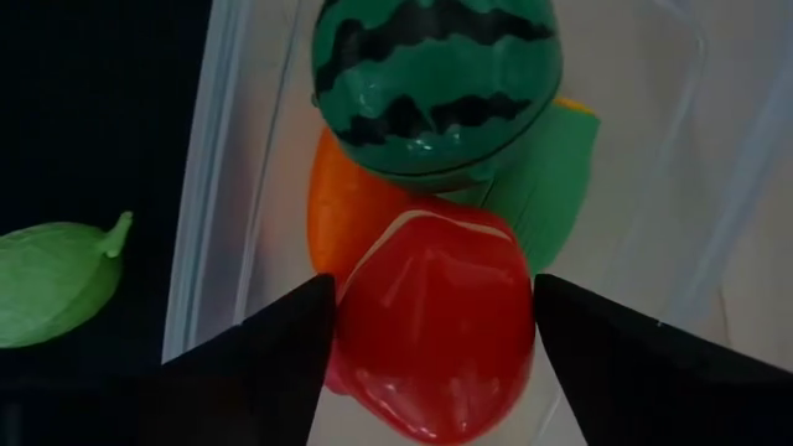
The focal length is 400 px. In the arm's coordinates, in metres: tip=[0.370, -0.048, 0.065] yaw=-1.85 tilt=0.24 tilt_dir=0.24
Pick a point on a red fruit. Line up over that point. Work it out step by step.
Red fruit: pixel (436, 326)
Going straight down, the gripper lands at: (436, 296)
Error right in the image ≈ 0.000 m
Error up in the image ≈ -0.004 m
Image right, in the arm's axes = (cos(yaw), sin(yaw)) = (cos(-1.85), sin(-1.85)) = (-0.276, -0.961)
Image up, in the arm's axes = (-sin(yaw), cos(yaw)) = (0.961, -0.276)
Move = error right × image right + error up × image up = 0.000 × (-0.276, -0.961) + (-0.004) × (0.961, -0.276) = (-0.004, 0.001) m
New position = tip + move = (0.370, -0.048) + (-0.004, 0.001) = (0.366, -0.047) m
Distance to move = √((-0.004)² + 0.001²) = 0.004 m
Lined up to begin with (within 0.02 m)? 0.004 < 0.02, so yes
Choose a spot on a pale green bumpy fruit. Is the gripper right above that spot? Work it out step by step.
Pale green bumpy fruit: pixel (58, 255)
Going straight down, the gripper lands at: (436, 296)
Error right in the image ≈ -0.151 m
Error up in the image ≈ 0.001 m
Image right, in the arm's axes = (cos(yaw), sin(yaw)) = (cos(-1.85), sin(-1.85)) = (-0.276, -0.961)
Image up, in the arm's axes = (-sin(yaw), cos(yaw)) = (0.961, -0.276)
Move = error right × image right + error up × image up = -0.151 × (-0.276, -0.961) + 0.001 × (0.961, -0.276) = (0.043, 0.145) m
New position = tip + move = (0.370, -0.048) + (0.043, 0.145) = (0.413, 0.097) m
Distance to move = √(0.043² + 0.145²) = 0.151 m
Lined up (within 0.02 m)? 0.151 ≥ 0.02, so no
